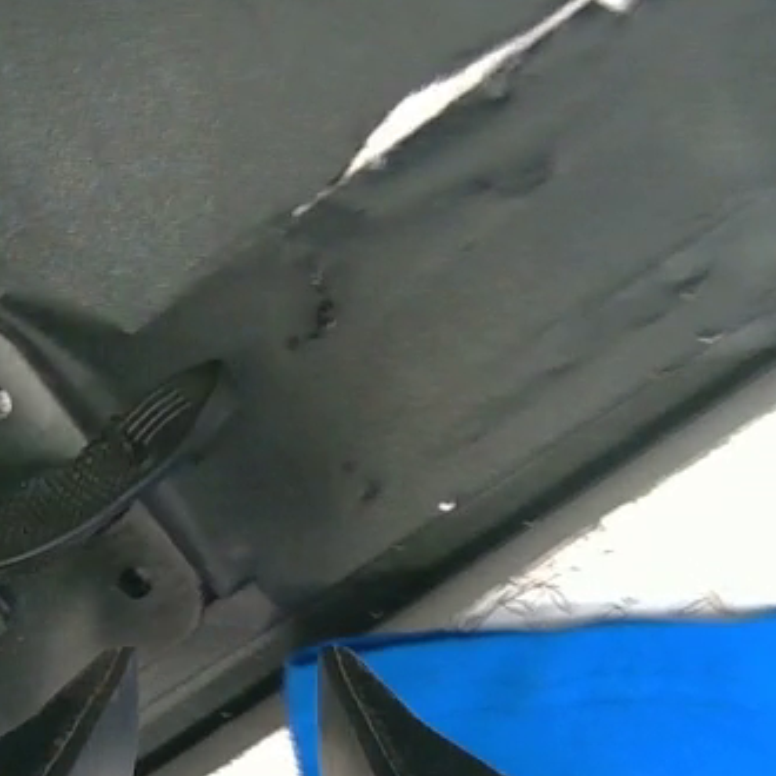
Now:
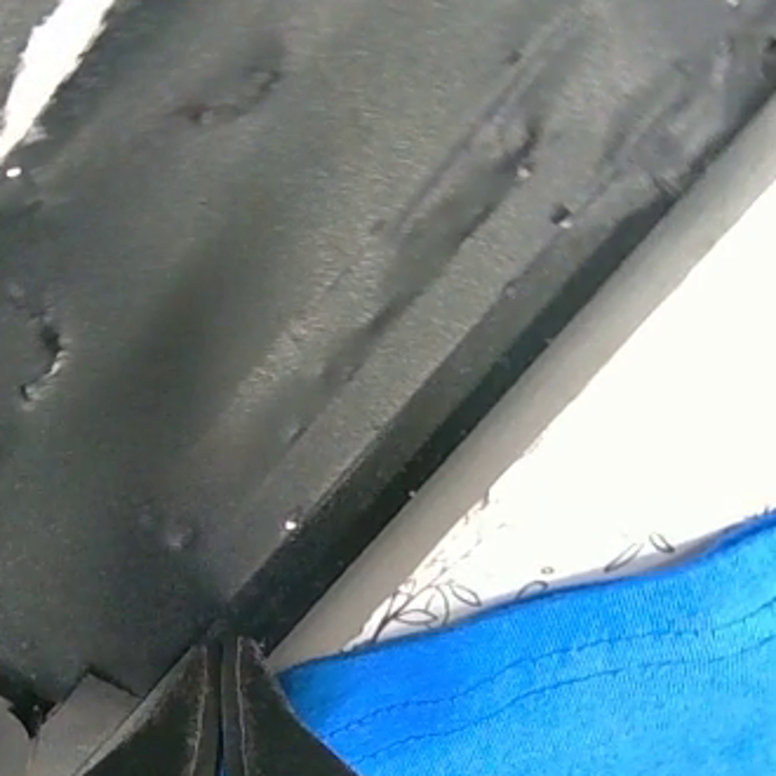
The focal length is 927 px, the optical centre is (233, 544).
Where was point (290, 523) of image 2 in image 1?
[448, 504]
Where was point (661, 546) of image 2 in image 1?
[717, 607]
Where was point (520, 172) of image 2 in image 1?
[687, 295]
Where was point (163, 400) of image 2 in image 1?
[390, 379]
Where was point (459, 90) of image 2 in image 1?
[663, 226]
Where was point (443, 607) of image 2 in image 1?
[542, 605]
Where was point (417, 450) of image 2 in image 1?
[558, 475]
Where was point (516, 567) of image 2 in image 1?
[606, 591]
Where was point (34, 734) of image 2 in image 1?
[192, 616]
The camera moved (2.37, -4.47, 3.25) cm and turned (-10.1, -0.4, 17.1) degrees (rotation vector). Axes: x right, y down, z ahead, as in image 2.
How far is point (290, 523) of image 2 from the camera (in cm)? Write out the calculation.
In image 1: (448, 504)
Lens distortion: small
With the camera's turn undone = (448, 504) rotated by (10.1, 0.4, -17.1) degrees = (415, 274)
Shift in y = 274 - 523 = -249 px
Pixels from centre = 274 - 544 = -270 px
Depth = (focal length * move down - pixels from centre * move ahead) / shift = (927 * (-4.47) - (-270) * 3.25) / (-249) = (-4143.69 - (-877.5)) / (-249) = -3266.19 / (-249) = 13.1 cm
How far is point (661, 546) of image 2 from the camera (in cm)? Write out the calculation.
In image 1: (717, 607)
Lens distortion: small
With the camera's turn undone = (717, 607) rotated by (10.1, 0.4, -17.1) degrees = (706, 296)
Shift in y = 296 - 546 = -250 px
Pixels from centre = 296 - 544 = -248 px
Depth = (focal length * move down - pixels from centre * move ahead) / shift = (927 * (-4.47) - (-248) * 3.25) / (-250) = (-4143.69 - (-806)) / (-250) = -3337.69 / (-250) = 13.4 cm
